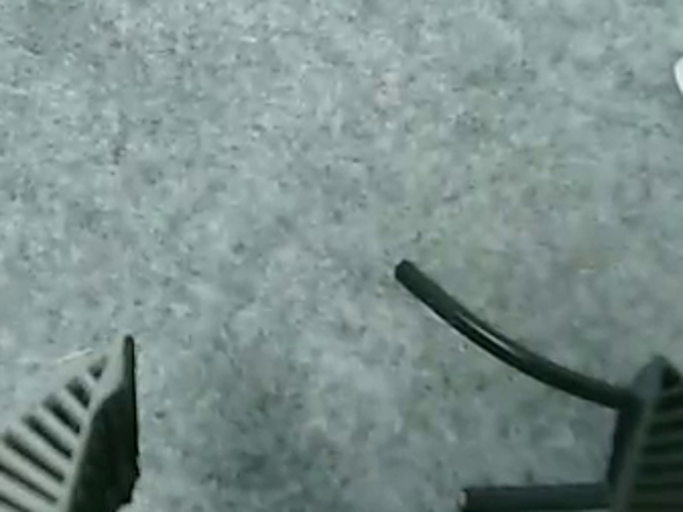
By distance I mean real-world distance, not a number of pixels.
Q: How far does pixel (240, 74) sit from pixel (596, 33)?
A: 0.079 meters
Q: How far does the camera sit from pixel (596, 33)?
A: 0.205 meters
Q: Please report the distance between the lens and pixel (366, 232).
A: 0.182 meters
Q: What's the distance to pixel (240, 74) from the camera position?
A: 0.186 meters
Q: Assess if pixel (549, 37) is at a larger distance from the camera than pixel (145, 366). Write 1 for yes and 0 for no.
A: 1
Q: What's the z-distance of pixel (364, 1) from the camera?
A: 0.196 meters
